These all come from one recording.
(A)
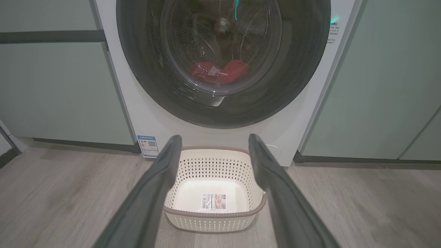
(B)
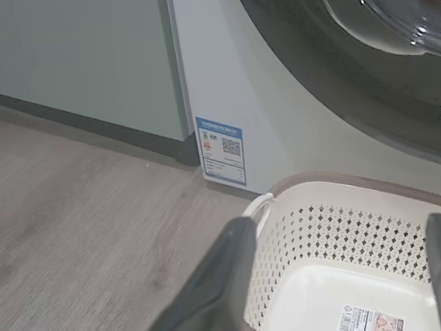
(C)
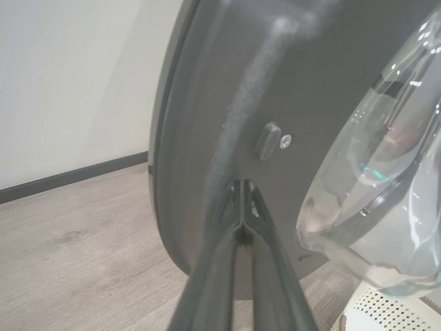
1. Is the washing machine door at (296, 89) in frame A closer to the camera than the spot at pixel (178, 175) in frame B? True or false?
True
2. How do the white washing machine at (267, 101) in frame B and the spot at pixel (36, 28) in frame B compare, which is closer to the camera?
The white washing machine at (267, 101) in frame B
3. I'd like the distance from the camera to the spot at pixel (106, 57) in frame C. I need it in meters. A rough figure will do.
0.72 meters
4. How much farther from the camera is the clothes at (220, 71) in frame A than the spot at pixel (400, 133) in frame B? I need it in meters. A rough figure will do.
0.14 meters
